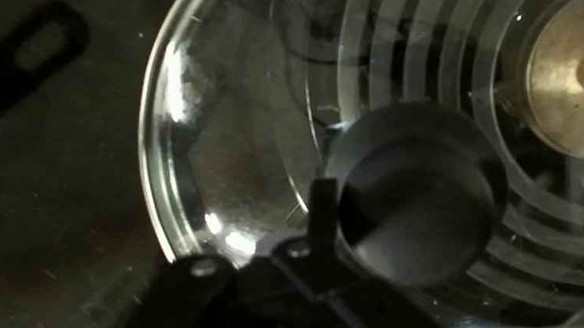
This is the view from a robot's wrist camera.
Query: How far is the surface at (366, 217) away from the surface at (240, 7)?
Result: 3.6 inches
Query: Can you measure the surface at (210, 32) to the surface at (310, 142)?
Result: 2.1 inches
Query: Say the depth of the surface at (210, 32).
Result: 8.1 inches
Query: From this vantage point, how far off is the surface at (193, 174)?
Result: 8.7 inches
